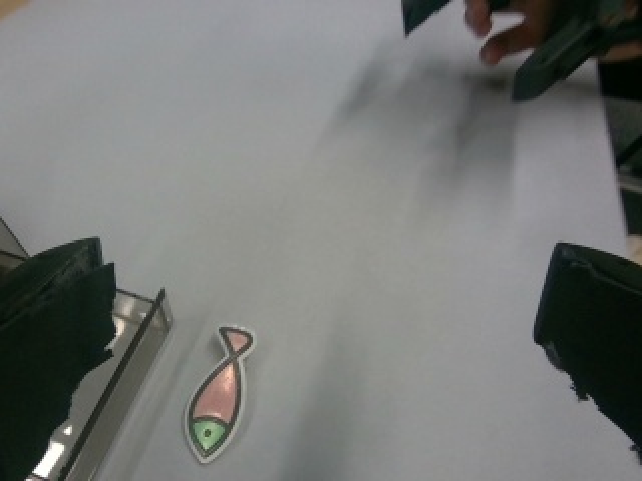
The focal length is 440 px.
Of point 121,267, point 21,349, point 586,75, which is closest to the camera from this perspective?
point 21,349

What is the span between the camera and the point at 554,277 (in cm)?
8.6

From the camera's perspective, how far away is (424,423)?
0.190 metres

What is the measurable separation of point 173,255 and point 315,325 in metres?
0.085

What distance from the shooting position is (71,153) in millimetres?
266

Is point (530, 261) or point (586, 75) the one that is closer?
point (530, 261)

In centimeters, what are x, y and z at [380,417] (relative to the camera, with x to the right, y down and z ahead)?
(2.5, 7.6, 18.9)

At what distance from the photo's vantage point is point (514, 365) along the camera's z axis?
0.696 ft

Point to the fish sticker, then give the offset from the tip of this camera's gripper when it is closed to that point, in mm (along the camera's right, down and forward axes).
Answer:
(217,391), offset (-44, 58, 70)

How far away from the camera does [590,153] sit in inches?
12.53

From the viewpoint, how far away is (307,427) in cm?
18.3

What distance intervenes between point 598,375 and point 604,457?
0.152m

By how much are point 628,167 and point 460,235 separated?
130.2 centimetres

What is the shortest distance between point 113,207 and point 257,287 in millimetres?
101

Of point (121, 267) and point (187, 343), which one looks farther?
point (121, 267)

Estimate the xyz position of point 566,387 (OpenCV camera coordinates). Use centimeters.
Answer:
(11.2, 6.7, 20.9)

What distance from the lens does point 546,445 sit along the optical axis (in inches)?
7.54

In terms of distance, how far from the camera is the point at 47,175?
0.253 m
